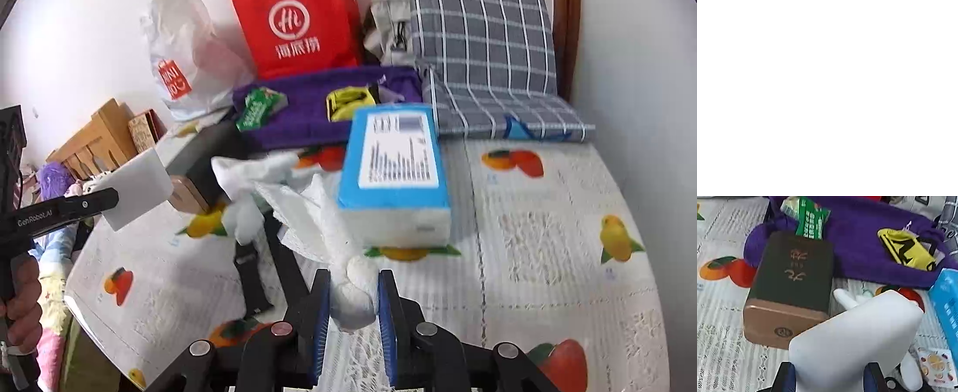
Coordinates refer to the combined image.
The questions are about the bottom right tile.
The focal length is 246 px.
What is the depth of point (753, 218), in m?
0.395
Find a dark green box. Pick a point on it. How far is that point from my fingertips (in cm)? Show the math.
Where the fingertips would meet: pixel (828, 371), depth ~ 13.1 cm
Dark green box: pixel (789, 289), depth ~ 23.0 cm
Ahead = object depth - fingertip depth = 23.0 - 13.1 = 9.9 cm
Right of the fingertips ~ -3.7 cm
Down from the fingertips ~ -5.1 cm
Total distance = sqrt(ahead**2 + right**2 + down**2) = sqrt(9.9**2 + (-3.7)**2 + (-5.1)**2) = 11.7 cm
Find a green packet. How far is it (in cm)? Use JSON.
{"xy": [811, 217], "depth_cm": 37.6}
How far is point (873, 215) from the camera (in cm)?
48.2
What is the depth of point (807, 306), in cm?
22.4
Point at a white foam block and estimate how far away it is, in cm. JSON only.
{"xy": [857, 337], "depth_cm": 12.0}
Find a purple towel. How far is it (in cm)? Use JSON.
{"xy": [853, 245], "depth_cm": 40.4}
